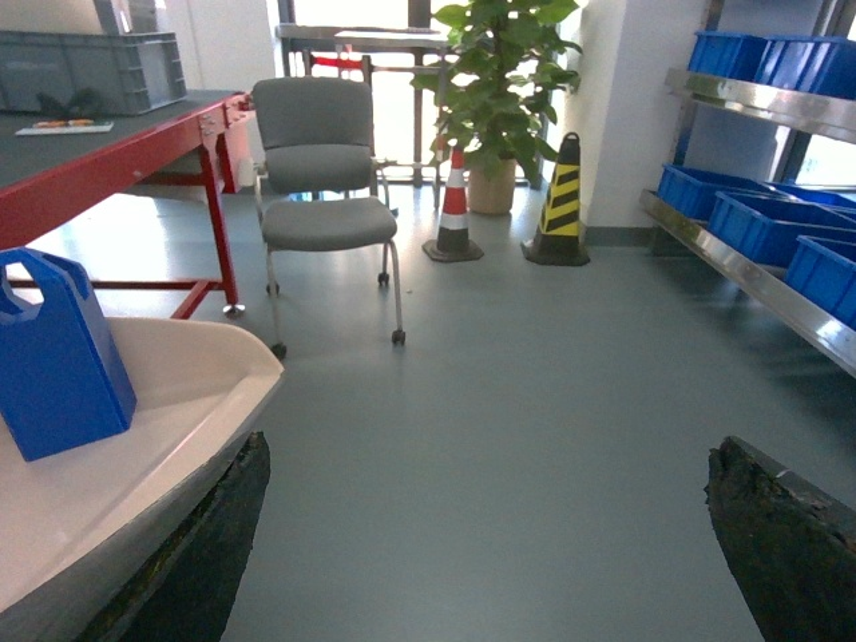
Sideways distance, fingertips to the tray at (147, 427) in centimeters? Left 15.7 centimetres.
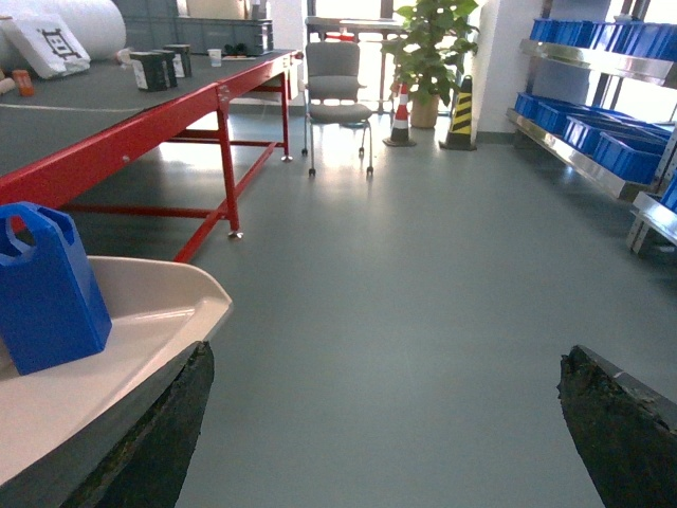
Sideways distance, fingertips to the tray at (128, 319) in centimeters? Left 16.4 centimetres.
